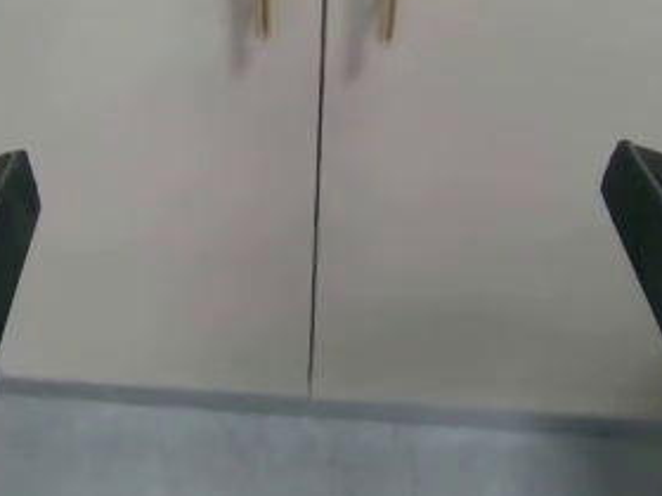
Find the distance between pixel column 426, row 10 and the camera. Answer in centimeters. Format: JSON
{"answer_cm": 46.8}
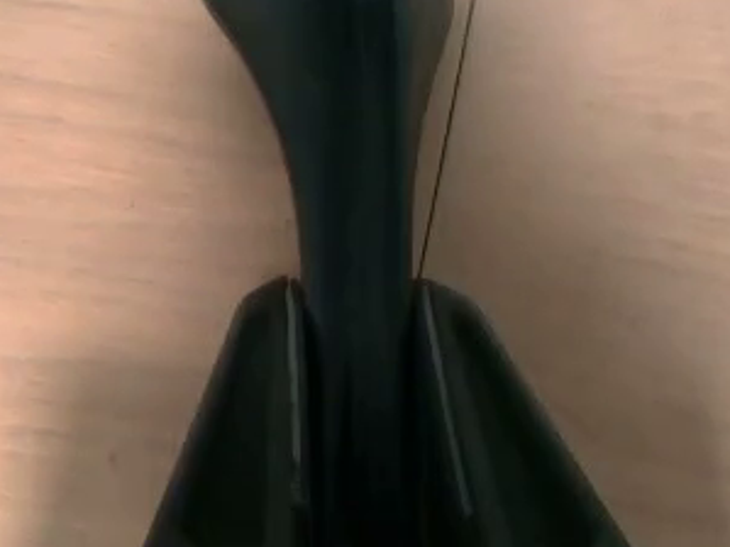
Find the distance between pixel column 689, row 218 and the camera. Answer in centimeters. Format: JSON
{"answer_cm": 15.2}
